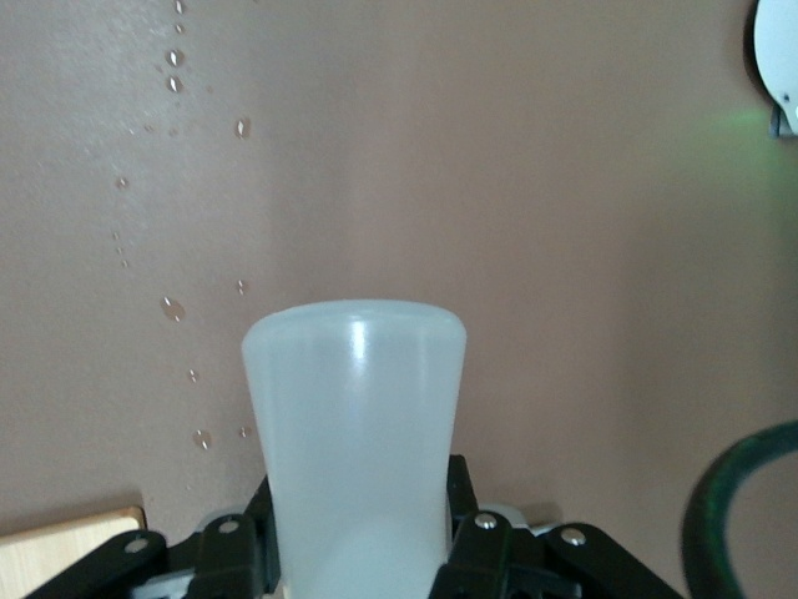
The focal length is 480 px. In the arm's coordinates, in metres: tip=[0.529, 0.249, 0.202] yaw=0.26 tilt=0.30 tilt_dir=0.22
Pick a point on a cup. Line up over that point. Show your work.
Cup: at (353, 379)
Where the gripper would land: (370, 477)
Gap right in the picture ~ -0.012 m
Gap up in the picture ~ 0.045 m
Picture right, in the arm's axes = (cos(yaw), sin(yaw)) = (cos(0.26), sin(0.26)) = (0.966, 0.257)
Picture up, in the arm's axes = (-sin(yaw), cos(yaw)) = (-0.257, 0.966)
Move = gap right * picture right + gap up * picture up = -0.012 * (0.966, 0.257) + 0.045 * (-0.257, 0.966) = (-0.023, 0.040) m
New position = tip + move = (0.529, 0.249) + (-0.023, 0.040) = (0.506, 0.289) m
Length of the move = sqrt((-0.023)**2 + 0.040**2) = 0.046 m
Already lined up (within 0.02 m)? 0.046 >= 0.02, so no
